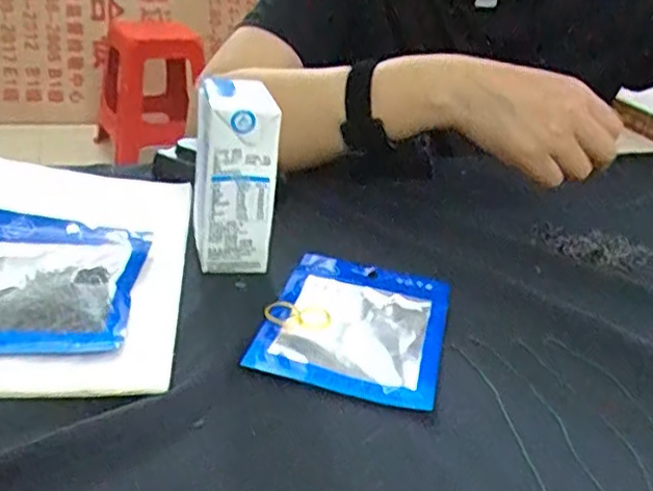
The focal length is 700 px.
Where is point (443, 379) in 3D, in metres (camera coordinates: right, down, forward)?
(0.060, 0.068, 0.358)

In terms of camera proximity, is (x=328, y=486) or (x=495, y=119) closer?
(x=328, y=486)

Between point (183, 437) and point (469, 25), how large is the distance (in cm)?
56.8

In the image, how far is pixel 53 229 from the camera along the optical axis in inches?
16.72

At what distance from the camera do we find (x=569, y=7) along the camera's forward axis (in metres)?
0.760

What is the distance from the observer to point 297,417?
33.2cm

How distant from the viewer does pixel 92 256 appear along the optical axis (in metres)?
0.401

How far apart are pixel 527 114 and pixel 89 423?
359 millimetres

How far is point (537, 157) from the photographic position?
504mm

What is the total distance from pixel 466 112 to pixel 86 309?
0.305 metres

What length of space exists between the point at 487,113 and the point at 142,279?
10.84 inches

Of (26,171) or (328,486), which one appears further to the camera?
(26,171)

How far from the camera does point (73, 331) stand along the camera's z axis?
345 millimetres

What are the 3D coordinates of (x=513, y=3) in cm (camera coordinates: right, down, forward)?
(19.3, -25.0, 72.3)

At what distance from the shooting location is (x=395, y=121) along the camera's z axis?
522 mm

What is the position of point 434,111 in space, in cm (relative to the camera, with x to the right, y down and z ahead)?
(8.0, -10.0, 52.3)

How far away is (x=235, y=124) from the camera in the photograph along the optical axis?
37.6 cm

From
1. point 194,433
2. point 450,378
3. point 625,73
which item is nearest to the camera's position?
point 194,433

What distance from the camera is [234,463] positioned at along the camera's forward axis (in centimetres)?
31.4

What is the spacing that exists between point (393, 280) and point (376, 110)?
0.139 m

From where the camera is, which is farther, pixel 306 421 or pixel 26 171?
pixel 26 171

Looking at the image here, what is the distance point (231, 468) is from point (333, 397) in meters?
0.059

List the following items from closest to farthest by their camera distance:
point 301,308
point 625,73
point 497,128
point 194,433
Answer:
point 194,433, point 301,308, point 497,128, point 625,73
